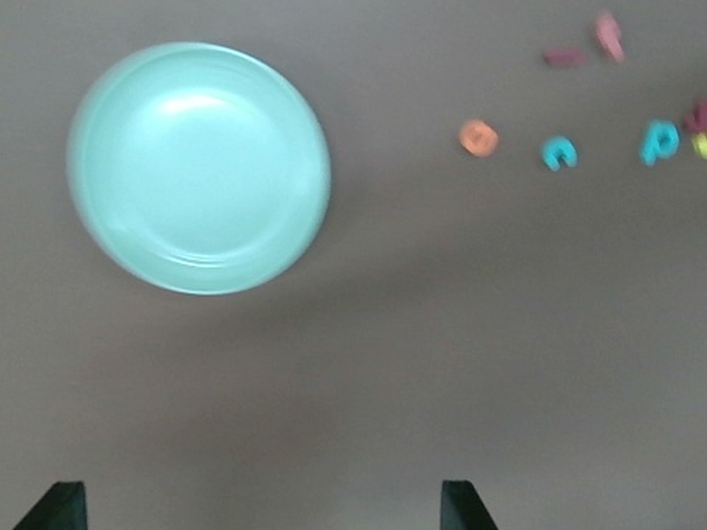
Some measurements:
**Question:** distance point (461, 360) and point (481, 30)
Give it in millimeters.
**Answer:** 286 millimeters

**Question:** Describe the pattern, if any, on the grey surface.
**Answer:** Plain, with no pattern

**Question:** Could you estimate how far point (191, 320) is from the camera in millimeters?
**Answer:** 521 millimeters

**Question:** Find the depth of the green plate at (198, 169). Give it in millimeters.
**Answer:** 482 millimeters

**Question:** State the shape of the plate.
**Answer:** The plate is round.

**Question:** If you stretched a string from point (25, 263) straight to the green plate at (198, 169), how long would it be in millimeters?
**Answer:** 172 millimeters

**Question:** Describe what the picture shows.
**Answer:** A pale turquoise plate lies on a plain grey surface with several small colourful letter-like pieces to its right, and two dark gripper tips show at the bottom edge.

